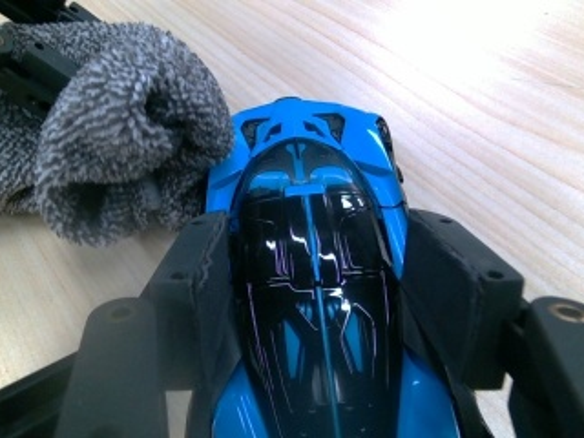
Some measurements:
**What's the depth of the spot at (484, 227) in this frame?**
Depth: 143 millimeters.

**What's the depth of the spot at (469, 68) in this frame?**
Depth: 190 millimeters.

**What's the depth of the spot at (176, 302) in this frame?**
Depth: 66 millimeters.

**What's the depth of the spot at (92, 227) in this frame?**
Depth: 120 millimeters.

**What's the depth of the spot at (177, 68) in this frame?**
Depth: 112 millimeters.

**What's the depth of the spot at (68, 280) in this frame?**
Depth: 139 millimeters.

